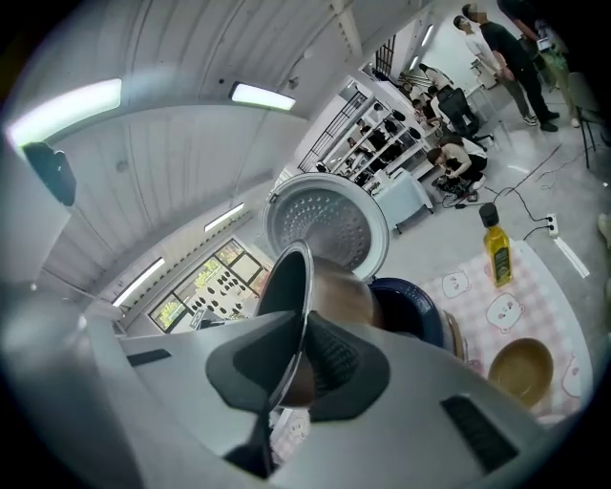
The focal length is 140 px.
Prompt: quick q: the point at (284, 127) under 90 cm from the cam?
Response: no

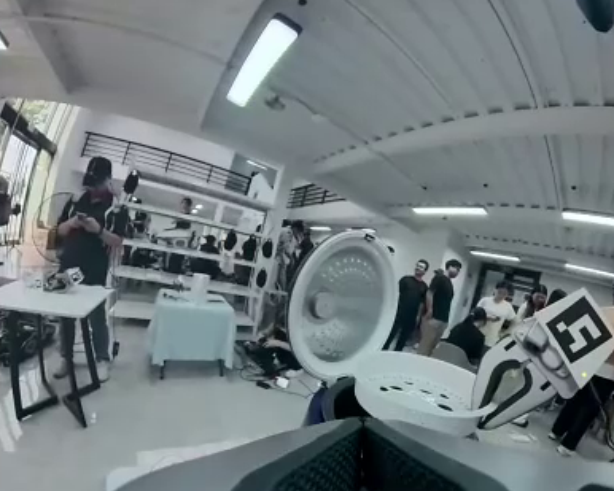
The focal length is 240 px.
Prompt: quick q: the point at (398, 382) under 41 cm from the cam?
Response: yes

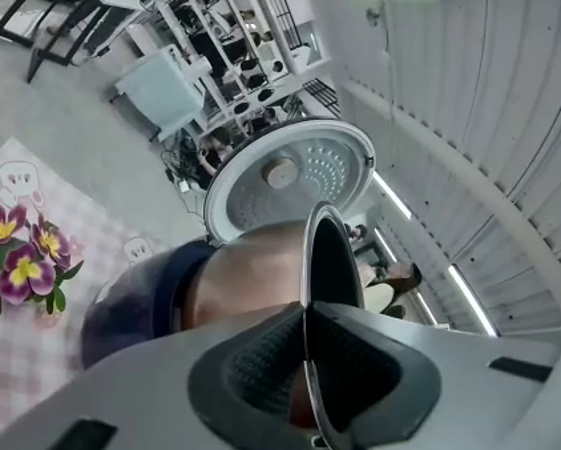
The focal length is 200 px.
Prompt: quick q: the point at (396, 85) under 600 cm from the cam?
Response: yes

